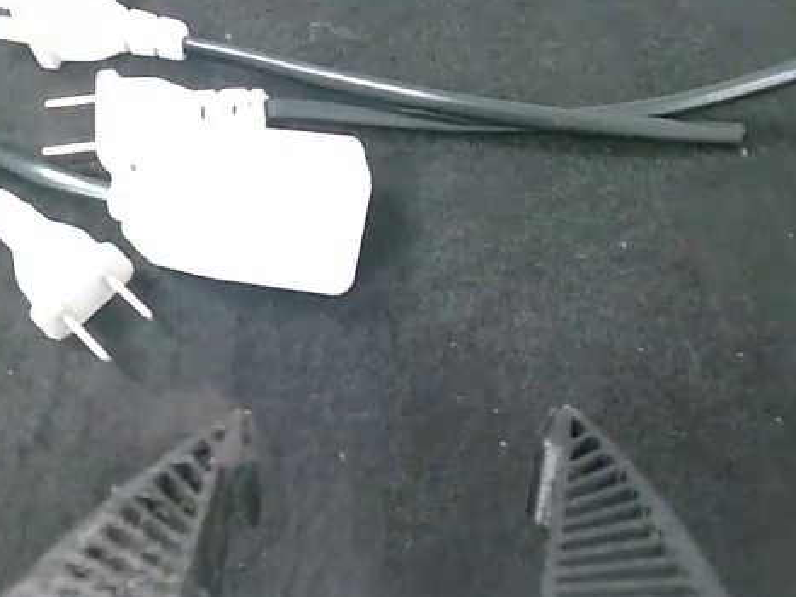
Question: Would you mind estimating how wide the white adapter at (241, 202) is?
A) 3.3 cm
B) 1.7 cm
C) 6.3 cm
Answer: A)

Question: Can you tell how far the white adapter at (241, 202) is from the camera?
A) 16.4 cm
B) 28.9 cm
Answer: A)

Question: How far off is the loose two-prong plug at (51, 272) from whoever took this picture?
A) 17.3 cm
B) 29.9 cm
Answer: A)

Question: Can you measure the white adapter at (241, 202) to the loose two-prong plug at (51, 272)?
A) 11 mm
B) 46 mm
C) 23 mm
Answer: B)

